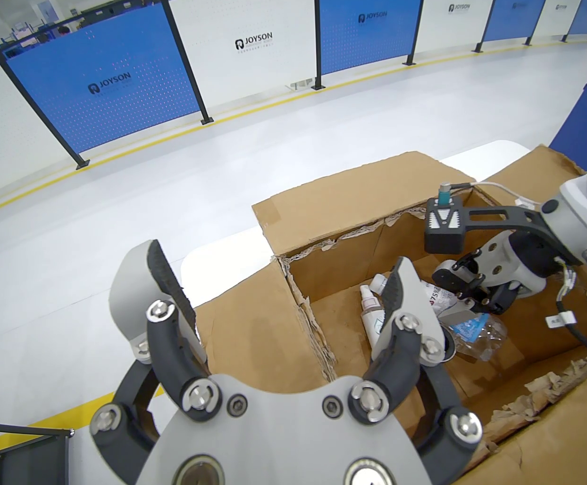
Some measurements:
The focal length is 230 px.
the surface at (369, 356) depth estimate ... 0.3m.
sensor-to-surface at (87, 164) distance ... 2.2m.
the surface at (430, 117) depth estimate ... 2.2m.
